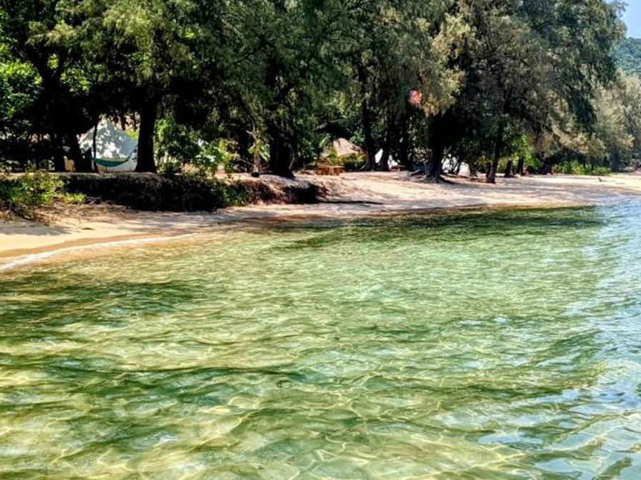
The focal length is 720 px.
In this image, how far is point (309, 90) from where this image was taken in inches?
1096

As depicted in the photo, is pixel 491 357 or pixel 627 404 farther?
pixel 491 357

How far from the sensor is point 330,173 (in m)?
44.8

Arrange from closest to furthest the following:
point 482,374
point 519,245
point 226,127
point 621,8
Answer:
point 482,374 < point 519,245 < point 226,127 < point 621,8

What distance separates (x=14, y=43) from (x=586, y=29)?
31.3m

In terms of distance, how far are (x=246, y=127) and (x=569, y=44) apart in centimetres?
1983

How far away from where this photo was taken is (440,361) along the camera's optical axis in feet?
24.0

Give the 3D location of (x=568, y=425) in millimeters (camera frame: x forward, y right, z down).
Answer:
(5344, 1926, 1433)

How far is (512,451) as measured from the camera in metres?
4.92

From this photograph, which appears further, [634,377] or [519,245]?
[519,245]

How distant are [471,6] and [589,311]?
3091 cm

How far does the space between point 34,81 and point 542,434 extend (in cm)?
2482

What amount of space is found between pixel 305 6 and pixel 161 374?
75.4 ft

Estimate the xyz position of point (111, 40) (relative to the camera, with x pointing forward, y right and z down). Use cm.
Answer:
(2344, -629, -607)

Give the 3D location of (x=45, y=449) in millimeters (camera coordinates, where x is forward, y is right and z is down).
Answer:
(5281, -1919, 1492)

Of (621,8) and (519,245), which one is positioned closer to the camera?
(519,245)

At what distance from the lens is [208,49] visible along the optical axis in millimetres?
24644

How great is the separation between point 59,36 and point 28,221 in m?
5.80

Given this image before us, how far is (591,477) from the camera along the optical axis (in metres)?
4.43

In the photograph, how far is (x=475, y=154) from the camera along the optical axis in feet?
172

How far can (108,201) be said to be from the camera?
25851mm

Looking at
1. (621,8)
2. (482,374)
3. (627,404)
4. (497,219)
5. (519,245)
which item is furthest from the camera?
(621,8)

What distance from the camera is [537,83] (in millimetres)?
37507
